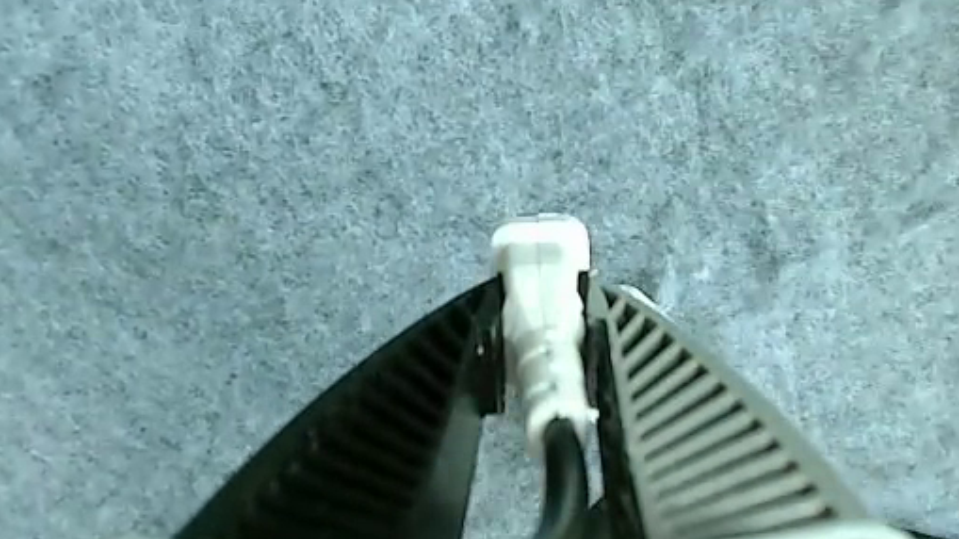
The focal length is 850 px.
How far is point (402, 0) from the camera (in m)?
0.174
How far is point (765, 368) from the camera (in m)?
0.226
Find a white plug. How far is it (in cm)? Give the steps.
Location: (541, 340)
Endpoints: (506, 339), (585, 330)
Size in the image = sqrt((585 - 506)**2 + (339 - 330)**2) = 80 px
True size ~ 1.2 cm
Distance from the camera = focal length * true size / size in the image = 850 * 1.2 / 80 = 12.8 cm
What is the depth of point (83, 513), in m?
0.221
